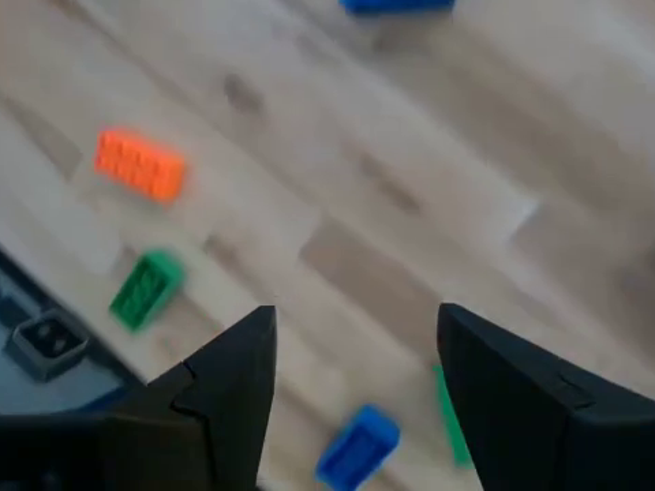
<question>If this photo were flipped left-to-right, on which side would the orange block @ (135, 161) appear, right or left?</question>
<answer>Right</answer>
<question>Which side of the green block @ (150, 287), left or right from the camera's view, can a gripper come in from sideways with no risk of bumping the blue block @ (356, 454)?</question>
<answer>Left</answer>
